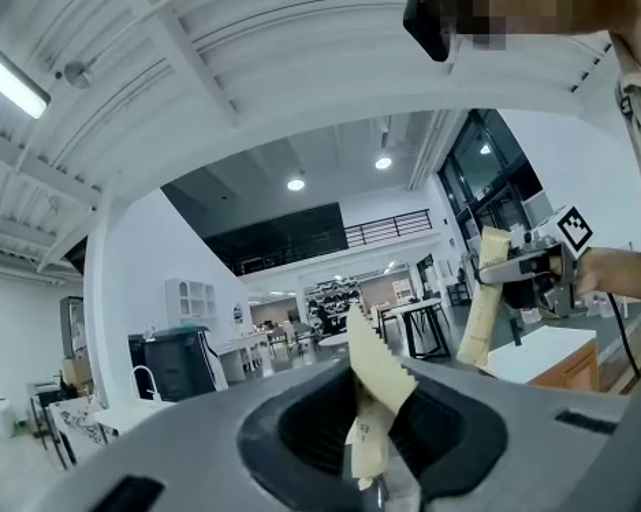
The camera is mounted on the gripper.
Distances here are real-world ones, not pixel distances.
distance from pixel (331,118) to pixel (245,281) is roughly 7.20 m
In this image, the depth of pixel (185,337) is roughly 1.78 m.
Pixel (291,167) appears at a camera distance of 7.32 m.
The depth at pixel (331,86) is 1.36 m.
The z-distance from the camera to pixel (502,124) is 2.89 m.
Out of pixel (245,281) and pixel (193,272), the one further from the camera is pixel (245,281).
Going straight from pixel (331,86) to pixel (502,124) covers 4.27 m.
